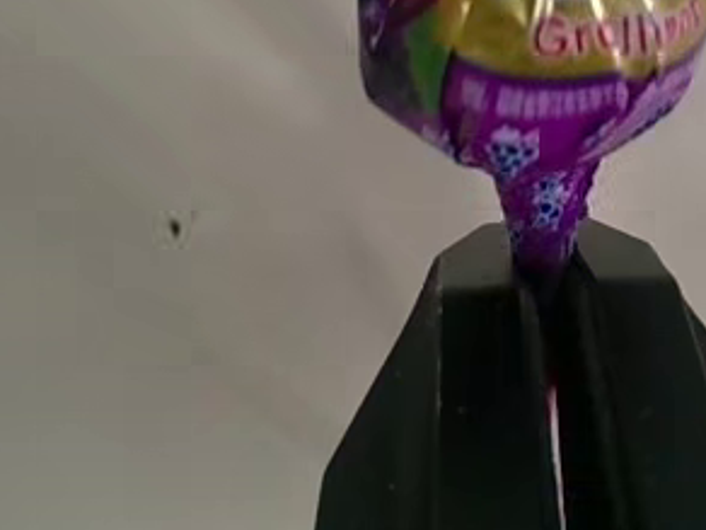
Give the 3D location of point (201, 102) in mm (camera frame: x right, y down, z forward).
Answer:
(-21, -23, 137)

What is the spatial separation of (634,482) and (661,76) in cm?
3.1

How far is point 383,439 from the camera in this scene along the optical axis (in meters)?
0.070

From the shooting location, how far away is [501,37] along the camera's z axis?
70 millimetres

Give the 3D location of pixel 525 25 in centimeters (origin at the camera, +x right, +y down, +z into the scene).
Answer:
(1.3, -1.8, 6.9)

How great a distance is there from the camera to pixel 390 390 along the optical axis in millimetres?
74

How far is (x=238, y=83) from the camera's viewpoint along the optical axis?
13.6 centimetres

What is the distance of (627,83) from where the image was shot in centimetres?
7.1

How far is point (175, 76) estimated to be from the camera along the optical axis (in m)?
0.138

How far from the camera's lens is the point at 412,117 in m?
0.078

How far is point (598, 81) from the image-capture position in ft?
0.231

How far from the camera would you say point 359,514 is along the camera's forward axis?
0.218 ft

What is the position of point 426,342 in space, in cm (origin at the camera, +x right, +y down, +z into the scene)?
(0.6, 0.6, 7.6)
